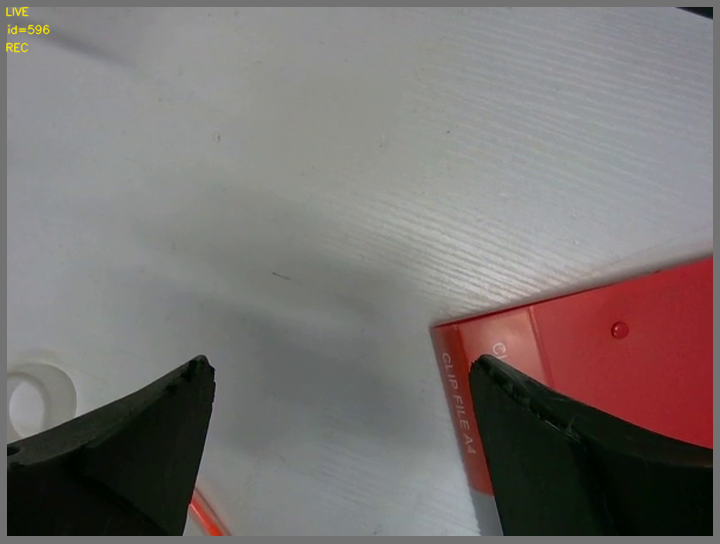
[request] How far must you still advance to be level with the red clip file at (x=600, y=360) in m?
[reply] 0.036
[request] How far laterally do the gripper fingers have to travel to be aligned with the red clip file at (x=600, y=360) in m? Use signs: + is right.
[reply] 0.120
